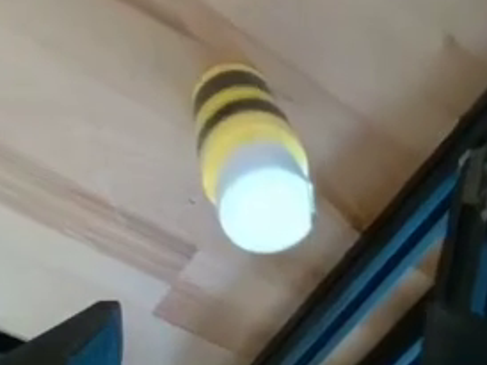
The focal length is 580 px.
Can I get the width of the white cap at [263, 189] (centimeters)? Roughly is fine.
3 cm
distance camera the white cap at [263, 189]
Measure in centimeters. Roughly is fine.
15 cm
